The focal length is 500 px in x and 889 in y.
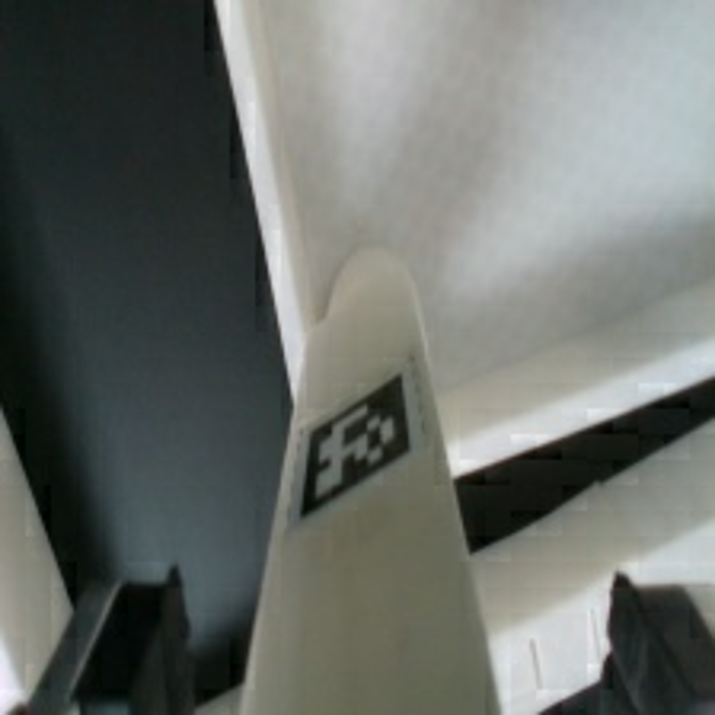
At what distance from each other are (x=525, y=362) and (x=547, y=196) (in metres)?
0.033

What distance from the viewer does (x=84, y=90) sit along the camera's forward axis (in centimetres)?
16.7

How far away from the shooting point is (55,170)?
0.172 m

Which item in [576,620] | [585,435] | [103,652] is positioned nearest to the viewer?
[103,652]

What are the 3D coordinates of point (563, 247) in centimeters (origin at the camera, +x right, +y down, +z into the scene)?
(6.8, -2.0, 17.1)

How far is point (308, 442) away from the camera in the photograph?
0.107m

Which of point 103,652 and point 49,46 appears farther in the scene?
point 49,46

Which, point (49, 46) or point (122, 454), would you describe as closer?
point (49, 46)

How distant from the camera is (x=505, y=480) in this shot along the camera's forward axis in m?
0.186

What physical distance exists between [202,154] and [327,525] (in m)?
0.111

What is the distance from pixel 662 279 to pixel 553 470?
5.2 cm

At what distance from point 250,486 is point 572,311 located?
12.2 cm

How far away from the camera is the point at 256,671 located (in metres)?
0.069

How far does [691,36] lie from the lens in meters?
0.159

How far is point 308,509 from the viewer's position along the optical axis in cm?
9.0

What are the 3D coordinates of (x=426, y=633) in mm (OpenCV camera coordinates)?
(8, 20, 62)

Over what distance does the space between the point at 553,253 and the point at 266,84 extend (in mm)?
100

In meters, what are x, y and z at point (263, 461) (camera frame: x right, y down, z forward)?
(-0.037, 0.023, 0.188)

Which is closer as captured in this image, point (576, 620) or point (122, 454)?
point (576, 620)

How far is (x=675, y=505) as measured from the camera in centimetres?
16.5

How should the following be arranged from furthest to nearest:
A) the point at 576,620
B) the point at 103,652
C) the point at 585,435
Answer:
the point at 585,435 → the point at 576,620 → the point at 103,652

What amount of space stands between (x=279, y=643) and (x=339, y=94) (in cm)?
11.7

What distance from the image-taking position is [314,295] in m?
0.176
